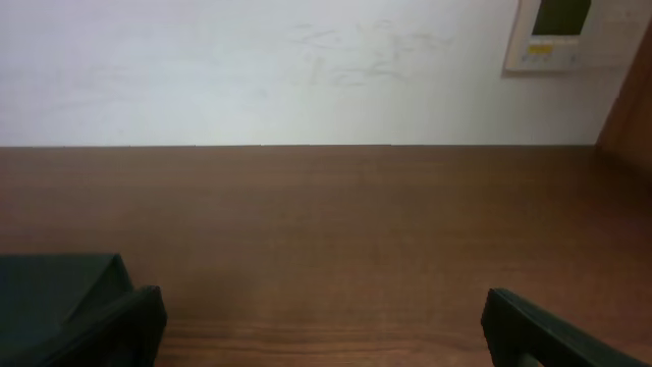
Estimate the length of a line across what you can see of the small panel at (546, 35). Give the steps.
Actual size ≈ 11.2 cm
Endpoints: (512, 35), (582, 35)
Size in the image = 582 - 512 = 70 px
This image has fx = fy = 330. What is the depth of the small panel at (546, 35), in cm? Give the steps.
Distance = focal length · actual size / size in the image = 330 · 11.2 / 70 = 52.8 cm
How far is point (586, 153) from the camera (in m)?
0.605
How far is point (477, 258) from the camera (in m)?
0.362
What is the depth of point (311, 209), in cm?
44.4
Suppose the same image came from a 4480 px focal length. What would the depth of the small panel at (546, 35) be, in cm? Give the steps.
Distance = focal length · actual size / size in the image = 4480 · 11.2 / 70 = 716.8 cm
